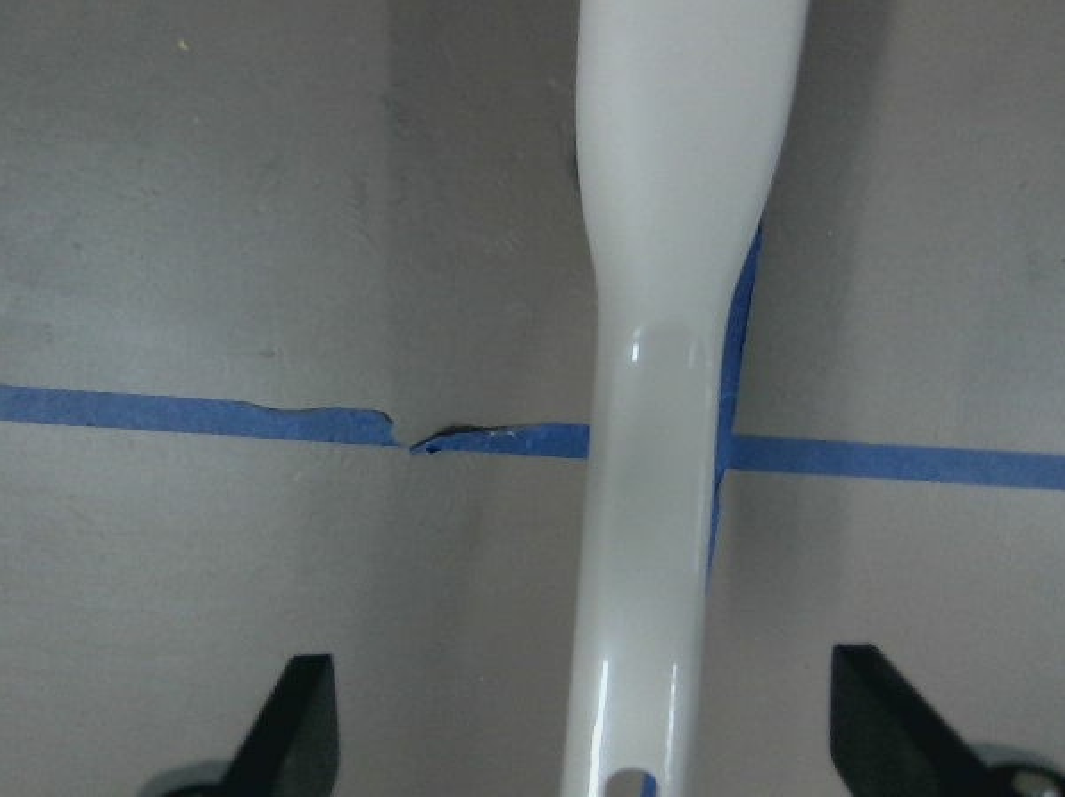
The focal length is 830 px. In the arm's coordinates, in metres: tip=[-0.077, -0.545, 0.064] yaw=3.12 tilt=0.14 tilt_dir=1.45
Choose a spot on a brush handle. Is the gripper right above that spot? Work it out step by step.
Brush handle: pixel (693, 25)
Spot straight below the gripper: (577, 669)
Error right in the picture ~ 0.020 m
Error up in the picture ~ 0.116 m
Picture right, in the arm's axes = (cos(yaw), sin(yaw)) = (cos(3.12), sin(3.12)) = (-1.000, 0.022)
Picture up, in the arm's axes = (-sin(yaw), cos(yaw)) = (-0.022, -1.000)
Move = error right * picture right + error up * picture up = 0.020 * (-1.000, 0.022) + 0.116 * (-0.022, -1.000) = (-0.023, -0.116) m
Target = tip + move = (-0.077, -0.545) + (-0.023, -0.116) = (-0.100, -0.661) m
Length of the move = sqrt((-0.023)**2 + (-0.116)**2) = 0.118 m
Lined up (within 0.02 m)? 0.118 >= 0.02, so no
